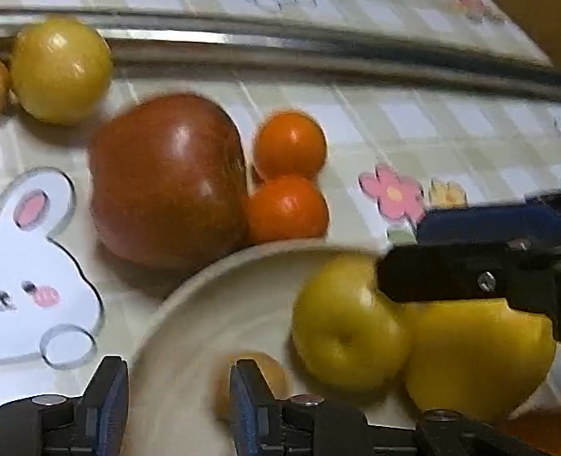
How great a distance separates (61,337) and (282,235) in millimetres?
93

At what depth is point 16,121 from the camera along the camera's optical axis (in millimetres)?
261

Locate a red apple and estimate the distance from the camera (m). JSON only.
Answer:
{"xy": [166, 192], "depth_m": 0.204}

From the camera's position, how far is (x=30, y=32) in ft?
0.798

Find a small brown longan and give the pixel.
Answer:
[272,378]

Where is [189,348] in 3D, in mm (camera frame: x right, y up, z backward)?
(-31, -41, -209)

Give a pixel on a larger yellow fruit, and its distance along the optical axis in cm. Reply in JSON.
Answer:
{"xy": [479, 364], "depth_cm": 20.8}

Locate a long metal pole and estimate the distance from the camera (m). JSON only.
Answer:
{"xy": [271, 43], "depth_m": 0.341}

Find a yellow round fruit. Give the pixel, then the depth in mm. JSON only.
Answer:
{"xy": [345, 327], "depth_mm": 209}

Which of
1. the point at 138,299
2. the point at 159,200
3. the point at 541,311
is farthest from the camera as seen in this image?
the point at 138,299

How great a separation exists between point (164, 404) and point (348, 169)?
179 mm

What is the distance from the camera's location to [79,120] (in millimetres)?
260

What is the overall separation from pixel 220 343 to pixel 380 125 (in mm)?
201

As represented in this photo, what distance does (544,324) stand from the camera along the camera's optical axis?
0.690 ft

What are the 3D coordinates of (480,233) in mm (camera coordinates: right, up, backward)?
(76, -2, -228)

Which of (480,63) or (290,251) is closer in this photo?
(290,251)

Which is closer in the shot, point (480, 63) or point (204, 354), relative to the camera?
point (204, 354)

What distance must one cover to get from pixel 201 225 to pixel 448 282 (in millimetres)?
84

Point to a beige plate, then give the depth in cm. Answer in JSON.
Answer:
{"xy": [200, 327], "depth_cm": 21.4}

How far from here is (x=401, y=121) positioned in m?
0.385

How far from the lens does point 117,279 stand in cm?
23.1

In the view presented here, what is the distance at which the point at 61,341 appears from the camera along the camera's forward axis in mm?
206

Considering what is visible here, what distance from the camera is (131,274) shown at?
9.26 inches
